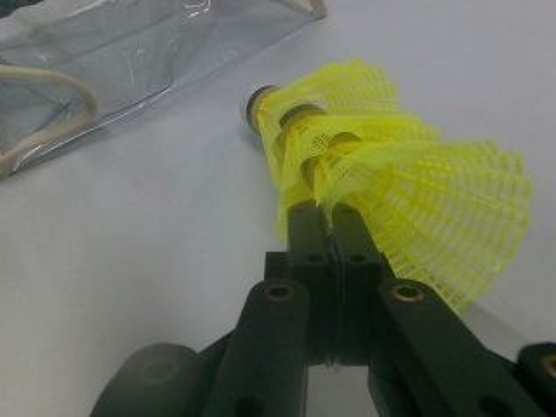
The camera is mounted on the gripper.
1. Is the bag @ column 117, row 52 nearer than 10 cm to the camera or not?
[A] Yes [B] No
[B] No
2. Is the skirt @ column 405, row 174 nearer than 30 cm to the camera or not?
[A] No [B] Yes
[B] Yes
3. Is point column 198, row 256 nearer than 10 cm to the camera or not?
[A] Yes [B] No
[B] No
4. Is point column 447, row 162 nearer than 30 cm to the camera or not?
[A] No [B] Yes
[B] Yes
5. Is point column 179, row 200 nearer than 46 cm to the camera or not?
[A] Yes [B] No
[A] Yes
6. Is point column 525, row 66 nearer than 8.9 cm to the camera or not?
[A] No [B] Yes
[A] No
